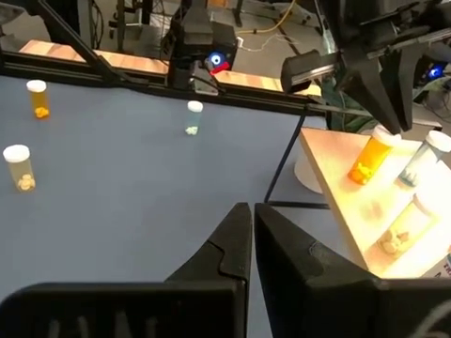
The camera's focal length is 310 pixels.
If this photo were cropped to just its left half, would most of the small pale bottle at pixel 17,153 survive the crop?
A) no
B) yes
B) yes

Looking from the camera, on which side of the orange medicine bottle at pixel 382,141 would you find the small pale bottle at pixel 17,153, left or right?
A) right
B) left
B) left

